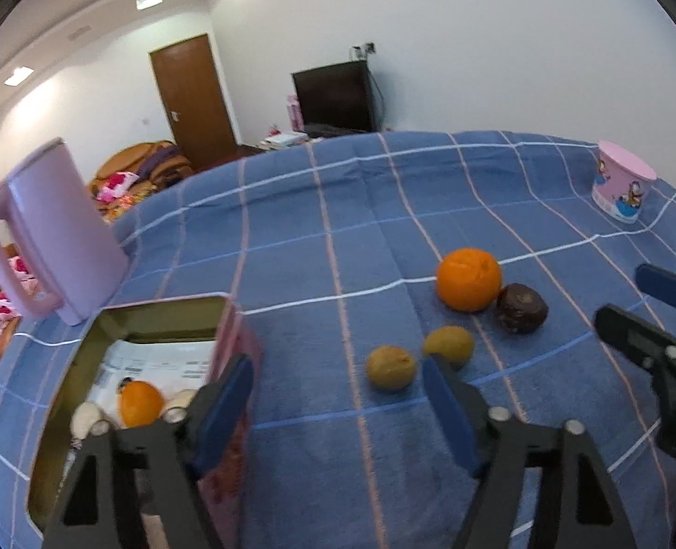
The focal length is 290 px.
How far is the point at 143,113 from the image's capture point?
106.23 inches

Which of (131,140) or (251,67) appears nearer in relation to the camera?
(251,67)

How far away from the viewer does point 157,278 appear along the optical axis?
0.903 ft

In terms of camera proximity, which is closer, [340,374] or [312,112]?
[340,374]

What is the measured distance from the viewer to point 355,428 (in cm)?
13.5

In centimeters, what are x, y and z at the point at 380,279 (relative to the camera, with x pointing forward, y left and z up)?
(21.9, -3.3, -0.4)

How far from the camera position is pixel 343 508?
0.10 meters

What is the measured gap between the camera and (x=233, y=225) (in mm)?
310

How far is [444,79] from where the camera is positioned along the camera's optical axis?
1.01m

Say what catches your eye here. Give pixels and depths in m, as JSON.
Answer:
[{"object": "orange", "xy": [140, 403], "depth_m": 0.128}]

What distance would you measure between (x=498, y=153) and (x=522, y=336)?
0.841 ft

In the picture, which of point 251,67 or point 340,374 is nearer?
point 340,374

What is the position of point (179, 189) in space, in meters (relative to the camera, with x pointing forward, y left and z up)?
(0.330, 0.215, 0.116)

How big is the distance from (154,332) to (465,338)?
0.756ft

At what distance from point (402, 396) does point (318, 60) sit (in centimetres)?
218.6

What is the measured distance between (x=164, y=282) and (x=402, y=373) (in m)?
0.26

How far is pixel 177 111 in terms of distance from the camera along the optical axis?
9.845 ft

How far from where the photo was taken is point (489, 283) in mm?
162
